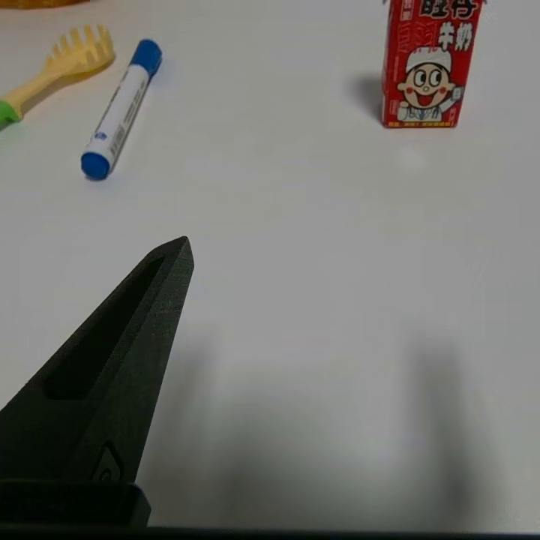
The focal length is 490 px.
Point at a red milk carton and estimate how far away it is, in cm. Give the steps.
Pixel: (431, 32)
Endpoints: (385, 58), (469, 67)
Span in pixels = √((469 − 385)² + (67 − 58)²) = 84 px
Actual span ≈ 4.9 cm
Distance from the camera = focal length × actual span / span in pixels = 490 × 4.9 / 84 = 28.6 cm
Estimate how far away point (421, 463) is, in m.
0.18
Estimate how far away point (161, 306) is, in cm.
9.8
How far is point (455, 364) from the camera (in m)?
0.20
